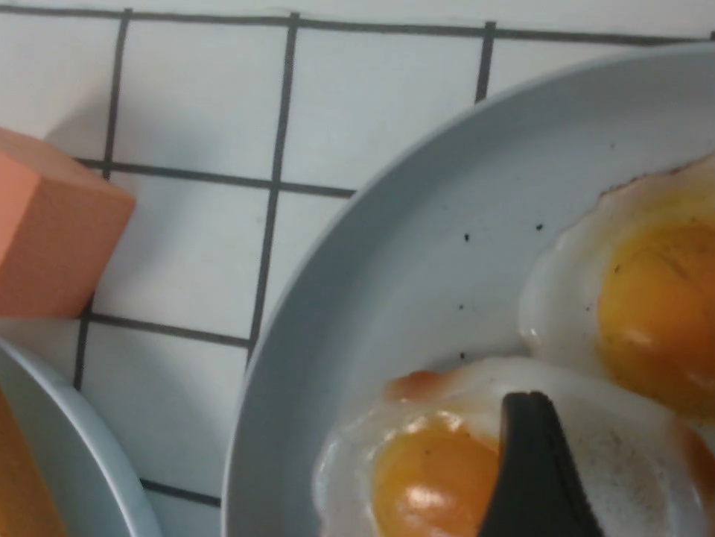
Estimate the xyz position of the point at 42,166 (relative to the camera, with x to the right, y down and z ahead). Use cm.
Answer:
(-7.2, -2.3, 16.0)

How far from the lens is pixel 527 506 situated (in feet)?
0.280

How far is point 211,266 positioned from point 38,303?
4.2 centimetres

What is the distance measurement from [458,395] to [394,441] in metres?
0.018

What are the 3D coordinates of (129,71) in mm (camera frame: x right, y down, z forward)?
(-60, -52, 183)

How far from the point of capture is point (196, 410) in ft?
0.569

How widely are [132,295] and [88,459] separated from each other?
1.64 inches

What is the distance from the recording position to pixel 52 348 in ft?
0.610

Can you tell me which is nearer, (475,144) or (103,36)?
(475,144)

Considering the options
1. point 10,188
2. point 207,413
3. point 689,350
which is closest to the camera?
point 689,350

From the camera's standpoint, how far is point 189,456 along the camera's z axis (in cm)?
17.3

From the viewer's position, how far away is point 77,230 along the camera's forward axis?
0.553 feet

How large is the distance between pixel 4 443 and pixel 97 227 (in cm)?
5.5

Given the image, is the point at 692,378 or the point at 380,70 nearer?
the point at 692,378

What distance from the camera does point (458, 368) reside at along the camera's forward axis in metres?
0.142

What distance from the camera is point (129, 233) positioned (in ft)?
0.595

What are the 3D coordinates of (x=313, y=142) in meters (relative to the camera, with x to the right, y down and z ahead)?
(-0.010, -0.031, 0.165)

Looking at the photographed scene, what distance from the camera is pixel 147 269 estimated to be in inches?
7.05

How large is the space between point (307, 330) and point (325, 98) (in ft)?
0.184

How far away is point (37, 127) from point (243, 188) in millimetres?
63

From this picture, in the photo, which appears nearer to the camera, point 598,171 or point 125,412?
point 598,171

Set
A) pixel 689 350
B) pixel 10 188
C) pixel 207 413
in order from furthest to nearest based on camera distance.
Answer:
pixel 207 413 > pixel 10 188 > pixel 689 350

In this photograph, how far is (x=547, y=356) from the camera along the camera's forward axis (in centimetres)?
13.3
